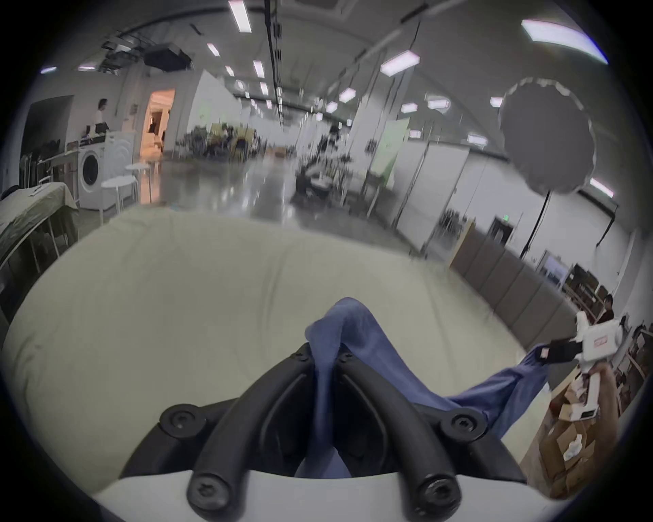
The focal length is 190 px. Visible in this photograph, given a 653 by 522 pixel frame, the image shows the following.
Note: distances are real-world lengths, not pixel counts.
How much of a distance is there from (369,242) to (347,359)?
2612mm

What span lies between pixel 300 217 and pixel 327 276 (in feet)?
6.876

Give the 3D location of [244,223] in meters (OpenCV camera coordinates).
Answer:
(-0.360, -0.171, 0.789)

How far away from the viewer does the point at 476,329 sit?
0.643m

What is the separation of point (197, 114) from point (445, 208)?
7.376 meters

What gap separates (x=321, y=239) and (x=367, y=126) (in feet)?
19.157

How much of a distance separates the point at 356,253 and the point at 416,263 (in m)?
0.433

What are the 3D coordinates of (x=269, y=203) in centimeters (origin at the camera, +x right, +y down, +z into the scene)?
(-86.0, -88.5, 275.0)

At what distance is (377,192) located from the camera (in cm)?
373.1

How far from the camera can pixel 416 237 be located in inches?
117.45

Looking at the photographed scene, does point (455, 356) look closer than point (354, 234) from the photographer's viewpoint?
Yes

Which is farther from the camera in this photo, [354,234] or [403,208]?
[403,208]

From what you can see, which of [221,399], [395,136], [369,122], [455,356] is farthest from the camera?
[369,122]

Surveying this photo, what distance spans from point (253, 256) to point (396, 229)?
3.394 metres

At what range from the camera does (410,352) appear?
0.450 meters

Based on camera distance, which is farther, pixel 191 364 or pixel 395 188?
pixel 395 188

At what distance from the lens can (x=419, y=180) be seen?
2.998m

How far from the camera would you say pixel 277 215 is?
2.397 meters

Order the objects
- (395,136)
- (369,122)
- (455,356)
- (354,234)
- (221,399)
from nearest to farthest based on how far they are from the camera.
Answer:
(221,399), (455,356), (354,234), (395,136), (369,122)

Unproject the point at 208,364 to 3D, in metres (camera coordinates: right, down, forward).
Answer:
(-0.209, 0.181, 0.269)

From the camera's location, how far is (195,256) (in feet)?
1.619

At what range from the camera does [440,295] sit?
80.7cm

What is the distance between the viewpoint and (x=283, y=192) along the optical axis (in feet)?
11.728
